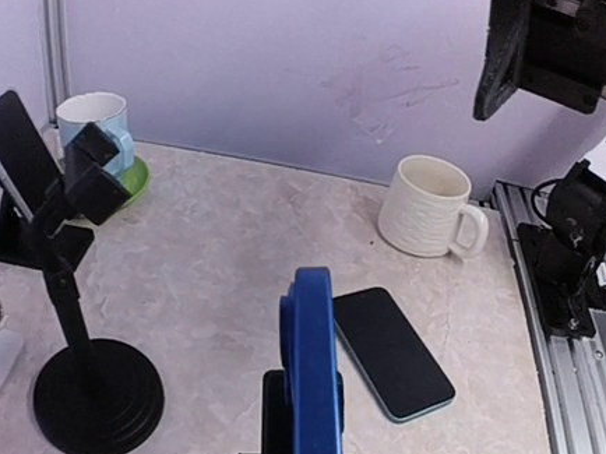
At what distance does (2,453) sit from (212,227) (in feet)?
1.111

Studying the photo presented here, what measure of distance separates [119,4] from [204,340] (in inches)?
20.60

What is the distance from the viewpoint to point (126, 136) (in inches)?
20.31

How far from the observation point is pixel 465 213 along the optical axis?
1.754 ft

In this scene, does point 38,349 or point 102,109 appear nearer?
point 38,349

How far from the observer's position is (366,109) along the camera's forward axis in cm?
71.0

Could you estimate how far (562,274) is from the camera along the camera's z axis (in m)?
0.530

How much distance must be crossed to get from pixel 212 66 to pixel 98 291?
0.391 meters

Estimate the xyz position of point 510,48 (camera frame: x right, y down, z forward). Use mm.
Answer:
(103, -90, 222)

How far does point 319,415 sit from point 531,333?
499mm

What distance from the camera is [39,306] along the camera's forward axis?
438 millimetres

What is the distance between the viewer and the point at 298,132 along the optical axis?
749mm

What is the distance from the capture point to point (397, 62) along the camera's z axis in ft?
2.165

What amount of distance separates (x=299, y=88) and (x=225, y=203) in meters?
0.219

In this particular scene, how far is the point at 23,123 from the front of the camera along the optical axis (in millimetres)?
434

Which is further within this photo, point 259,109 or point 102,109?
point 259,109

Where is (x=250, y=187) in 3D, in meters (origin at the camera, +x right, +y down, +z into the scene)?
(-0.068, -0.051, 0.641)

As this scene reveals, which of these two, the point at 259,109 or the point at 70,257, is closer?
the point at 70,257

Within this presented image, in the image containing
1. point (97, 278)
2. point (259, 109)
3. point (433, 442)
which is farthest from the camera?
point (259, 109)

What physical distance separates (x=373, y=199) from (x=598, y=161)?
297mm

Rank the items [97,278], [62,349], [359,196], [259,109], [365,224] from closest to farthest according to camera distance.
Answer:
[62,349]
[97,278]
[365,224]
[359,196]
[259,109]

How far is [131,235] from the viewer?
537 millimetres

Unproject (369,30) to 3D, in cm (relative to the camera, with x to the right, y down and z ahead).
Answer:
(9.0, -27.1, 63.8)
